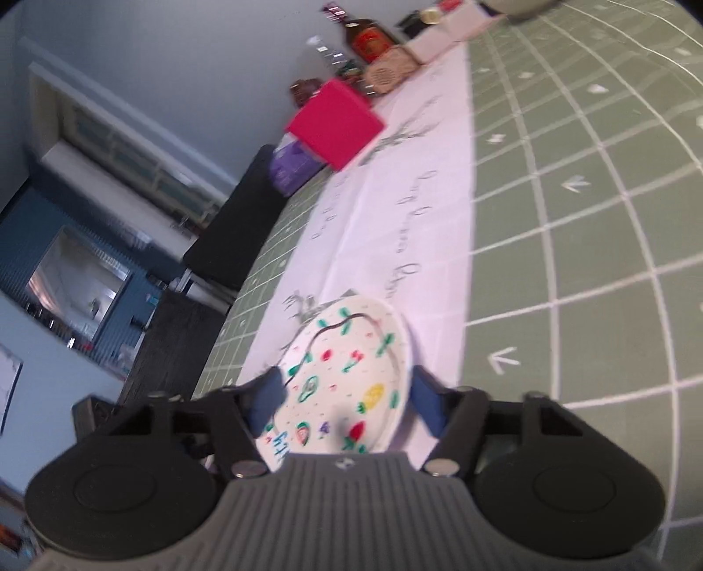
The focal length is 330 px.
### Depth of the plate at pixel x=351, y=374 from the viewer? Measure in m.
It's about 0.180 meters away.

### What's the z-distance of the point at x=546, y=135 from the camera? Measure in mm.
The point at x=546, y=135 sits about 176 millimeters away.

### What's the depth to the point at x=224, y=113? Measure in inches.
35.4 inches.

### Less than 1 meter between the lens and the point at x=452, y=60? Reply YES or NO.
YES

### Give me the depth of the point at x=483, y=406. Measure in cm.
Depth: 8.2 centimeters.

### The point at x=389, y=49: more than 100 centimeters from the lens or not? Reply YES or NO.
NO

